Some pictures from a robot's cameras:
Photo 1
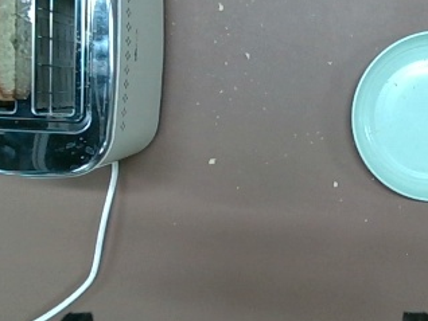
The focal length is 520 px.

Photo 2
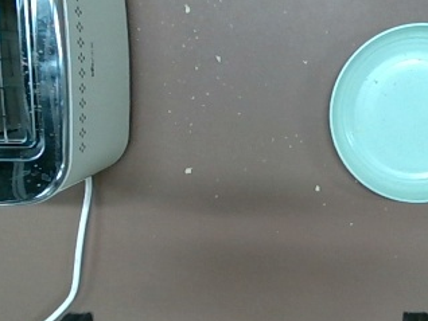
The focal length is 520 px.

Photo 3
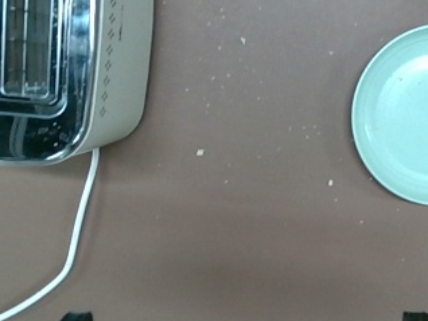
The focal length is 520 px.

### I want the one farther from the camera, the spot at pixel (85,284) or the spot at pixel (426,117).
spot at pixel (85,284)

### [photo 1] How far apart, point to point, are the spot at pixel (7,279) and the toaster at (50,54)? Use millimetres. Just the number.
339

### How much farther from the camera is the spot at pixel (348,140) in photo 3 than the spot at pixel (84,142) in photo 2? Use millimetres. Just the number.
90

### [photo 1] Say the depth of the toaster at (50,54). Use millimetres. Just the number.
492

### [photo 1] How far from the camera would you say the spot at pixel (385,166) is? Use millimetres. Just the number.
594

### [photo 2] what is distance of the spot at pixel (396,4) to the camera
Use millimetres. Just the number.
544

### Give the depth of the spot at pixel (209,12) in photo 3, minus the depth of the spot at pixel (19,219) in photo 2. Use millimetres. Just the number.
-91

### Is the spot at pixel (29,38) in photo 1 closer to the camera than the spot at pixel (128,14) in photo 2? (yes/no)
Yes

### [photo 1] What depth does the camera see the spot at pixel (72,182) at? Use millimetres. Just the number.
668

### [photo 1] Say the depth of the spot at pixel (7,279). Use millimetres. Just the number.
699

